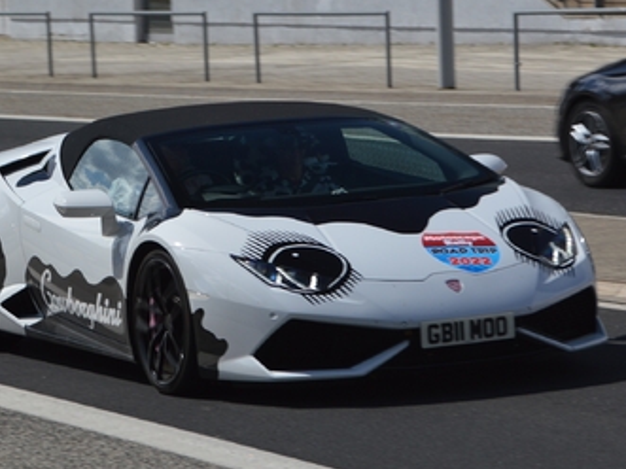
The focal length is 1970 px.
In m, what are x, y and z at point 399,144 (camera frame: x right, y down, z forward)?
(0.40, -0.41, 8.99)

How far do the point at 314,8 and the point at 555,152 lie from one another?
20.7 m

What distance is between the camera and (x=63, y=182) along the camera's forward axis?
30.4ft

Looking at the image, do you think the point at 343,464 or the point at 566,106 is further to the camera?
the point at 566,106

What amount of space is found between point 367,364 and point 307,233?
0.60 meters

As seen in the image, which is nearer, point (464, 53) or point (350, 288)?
point (350, 288)

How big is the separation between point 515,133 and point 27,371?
11.7 meters

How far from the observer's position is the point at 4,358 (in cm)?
957

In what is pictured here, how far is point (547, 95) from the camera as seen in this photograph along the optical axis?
79.0ft

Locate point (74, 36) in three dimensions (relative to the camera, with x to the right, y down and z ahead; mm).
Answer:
(-5127, -4254, 42499)

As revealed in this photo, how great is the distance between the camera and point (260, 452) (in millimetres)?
7223

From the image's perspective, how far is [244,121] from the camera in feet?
29.3

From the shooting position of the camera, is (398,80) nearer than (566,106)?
No

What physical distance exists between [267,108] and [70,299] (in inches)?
50.9

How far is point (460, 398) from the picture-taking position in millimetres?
8070

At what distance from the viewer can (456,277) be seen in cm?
787

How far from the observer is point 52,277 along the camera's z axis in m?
9.10

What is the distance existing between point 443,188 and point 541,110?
14.0 meters

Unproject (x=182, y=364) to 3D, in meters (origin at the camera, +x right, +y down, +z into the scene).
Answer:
(-0.54, 0.53, 8.12)

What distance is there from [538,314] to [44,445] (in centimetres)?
205

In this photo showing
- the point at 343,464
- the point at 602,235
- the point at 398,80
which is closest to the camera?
the point at 343,464

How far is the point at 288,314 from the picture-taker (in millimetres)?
7759

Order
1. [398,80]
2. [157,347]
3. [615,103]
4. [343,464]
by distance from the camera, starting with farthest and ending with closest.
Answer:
[398,80]
[615,103]
[157,347]
[343,464]
